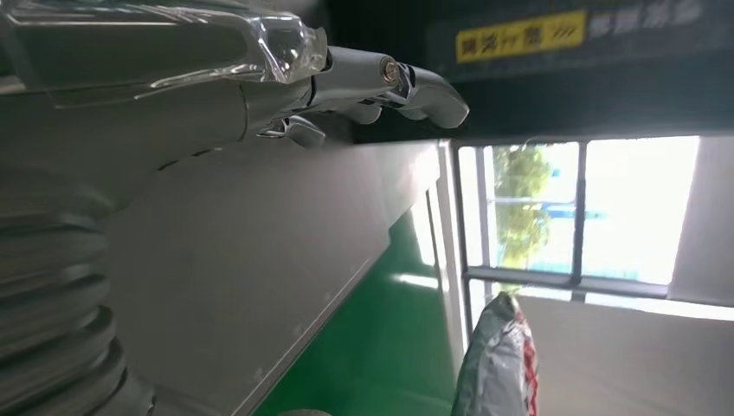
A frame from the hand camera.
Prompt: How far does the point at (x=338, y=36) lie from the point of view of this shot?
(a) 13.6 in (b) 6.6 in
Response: a

